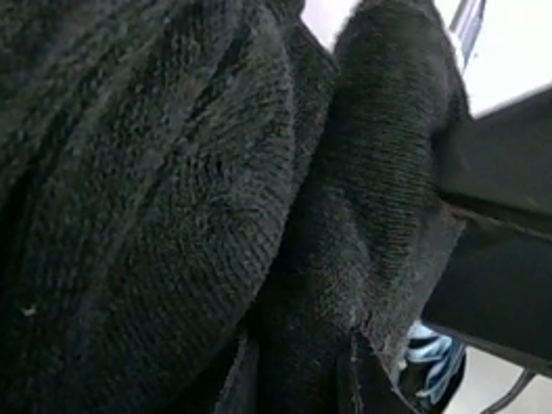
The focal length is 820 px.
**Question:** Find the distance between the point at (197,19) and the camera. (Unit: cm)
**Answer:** 9.4

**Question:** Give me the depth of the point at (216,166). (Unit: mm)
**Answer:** 105

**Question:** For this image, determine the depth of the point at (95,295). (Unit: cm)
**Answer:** 8.9

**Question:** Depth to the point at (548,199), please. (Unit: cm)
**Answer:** 13.9

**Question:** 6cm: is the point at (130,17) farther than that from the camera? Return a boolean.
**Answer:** true

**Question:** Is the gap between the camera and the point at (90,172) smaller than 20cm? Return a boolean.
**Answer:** true

